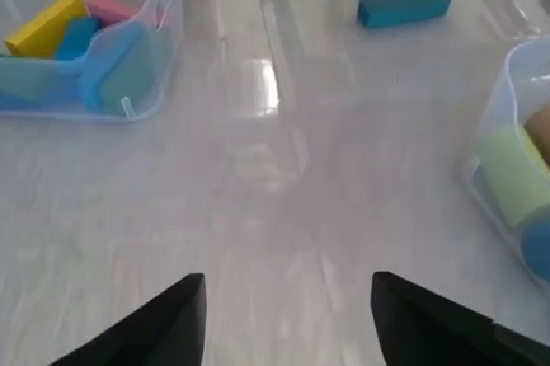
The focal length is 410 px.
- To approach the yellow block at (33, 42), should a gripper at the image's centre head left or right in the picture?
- Left.
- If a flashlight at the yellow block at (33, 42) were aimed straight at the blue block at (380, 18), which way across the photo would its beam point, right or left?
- Right.
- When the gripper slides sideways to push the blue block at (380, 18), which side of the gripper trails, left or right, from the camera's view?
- Left.
